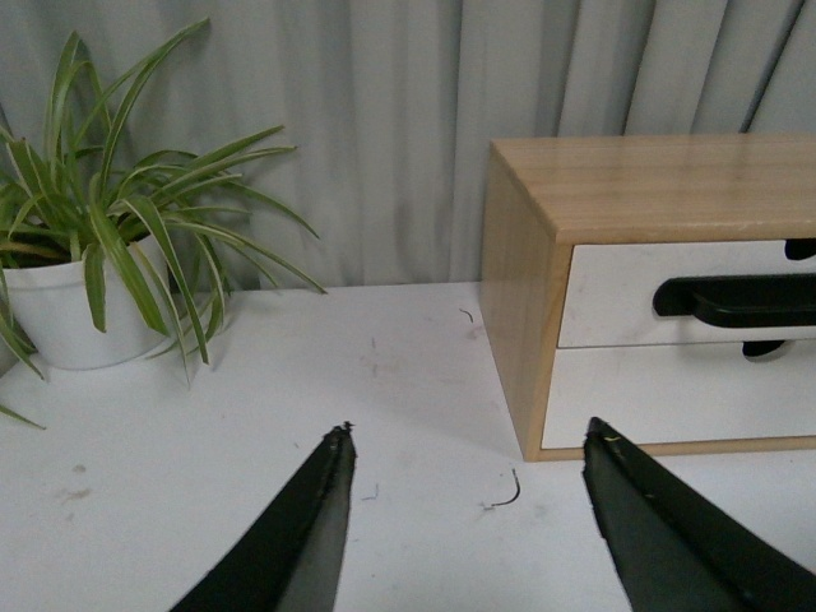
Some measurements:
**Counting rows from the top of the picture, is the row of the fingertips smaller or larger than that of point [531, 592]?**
smaller

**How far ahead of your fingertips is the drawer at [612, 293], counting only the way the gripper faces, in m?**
about 0.217m

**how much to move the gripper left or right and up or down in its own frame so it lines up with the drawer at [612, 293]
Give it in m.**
right 0.126m and down 0.086m

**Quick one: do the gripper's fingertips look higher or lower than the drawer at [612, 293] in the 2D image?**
lower

